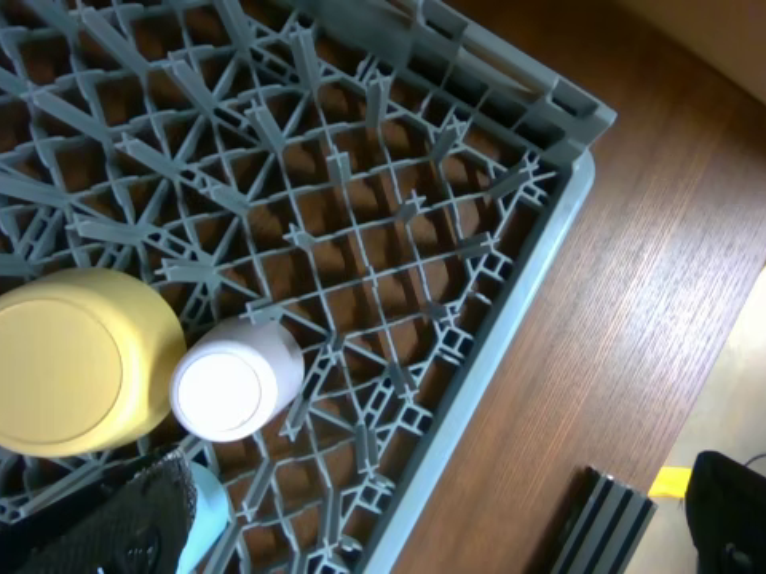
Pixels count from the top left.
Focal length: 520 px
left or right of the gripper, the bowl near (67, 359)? left
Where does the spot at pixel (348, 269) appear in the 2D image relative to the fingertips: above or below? above
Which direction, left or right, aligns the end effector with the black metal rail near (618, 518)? right
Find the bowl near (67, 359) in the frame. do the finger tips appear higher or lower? lower
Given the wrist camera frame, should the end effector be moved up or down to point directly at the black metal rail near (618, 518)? down
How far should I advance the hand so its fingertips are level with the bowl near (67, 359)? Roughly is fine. 169mm
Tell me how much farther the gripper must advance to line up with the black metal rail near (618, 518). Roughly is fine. 232mm
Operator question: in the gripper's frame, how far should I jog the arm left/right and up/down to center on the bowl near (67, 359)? left by 207mm; down by 85mm
